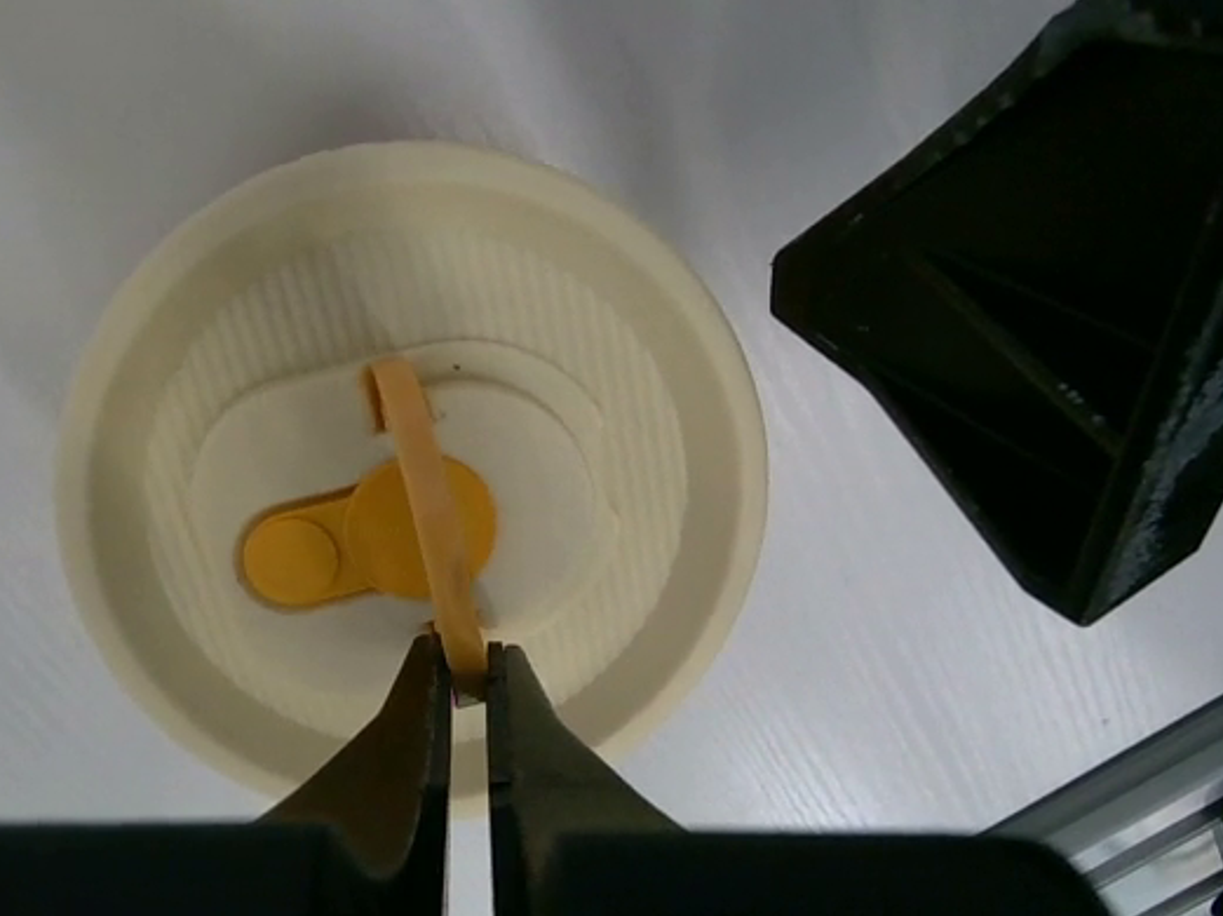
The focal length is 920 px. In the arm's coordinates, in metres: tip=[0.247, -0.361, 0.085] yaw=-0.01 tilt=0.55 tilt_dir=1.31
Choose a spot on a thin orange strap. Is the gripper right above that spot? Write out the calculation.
Thin orange strap: at (426, 482)
Spot straight below the gripper: (436, 528)
Gap right in the image ≈ -0.009 m
Gap up in the image ≈ 0.033 m
Image right, in the arm's axes = (cos(yaw), sin(yaw)) = (cos(-0.01), sin(-0.01)) = (1.000, -0.010)
Image up, in the arm's axes = (-sin(yaw), cos(yaw)) = (0.010, 1.000)
Move = gap right × image right + gap up × image up = -0.009 × (1.000, -0.010) + 0.033 × (0.010, 1.000) = (-0.009, 0.033) m
New position = tip + move = (0.247, -0.361) + (-0.009, 0.033) = (0.238, -0.328) m
Distance to move = √((-0.009)² + 0.033²) = 0.034 m
Lined up (within 0.02 m)? 0.034 ≥ 0.02, so no
